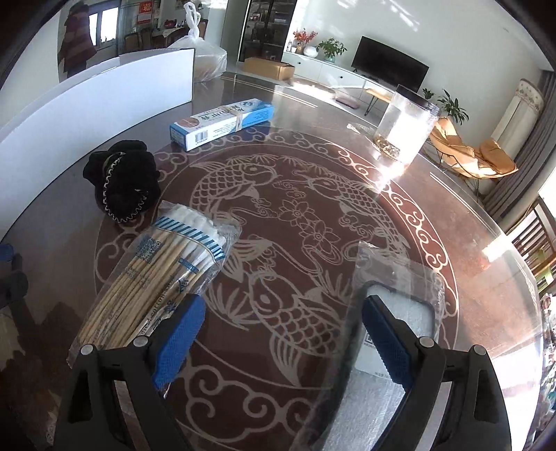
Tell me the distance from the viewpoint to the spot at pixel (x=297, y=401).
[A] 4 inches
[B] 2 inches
A
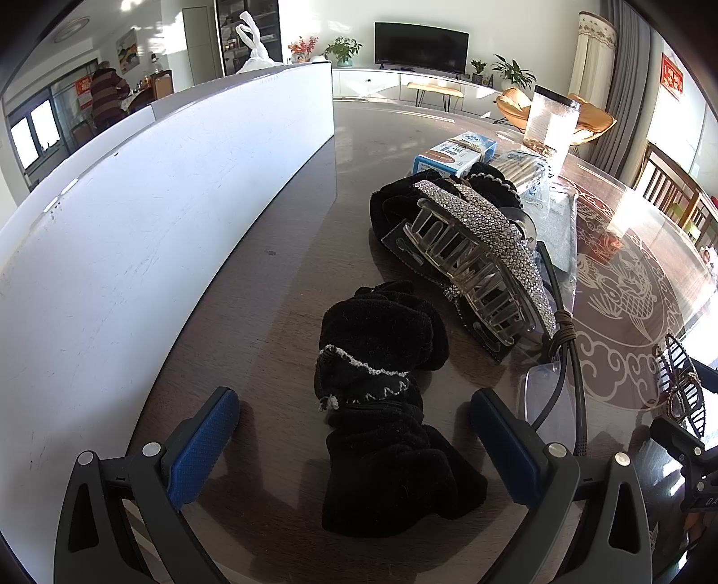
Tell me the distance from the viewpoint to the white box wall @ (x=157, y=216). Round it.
4 inches
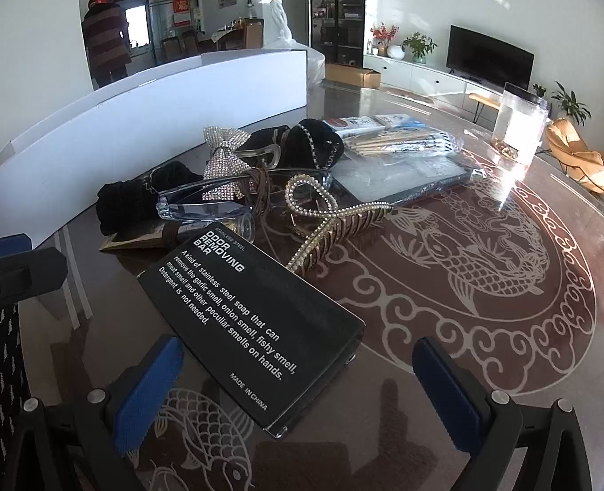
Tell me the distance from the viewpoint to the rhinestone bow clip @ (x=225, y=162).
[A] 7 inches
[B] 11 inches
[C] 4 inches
A
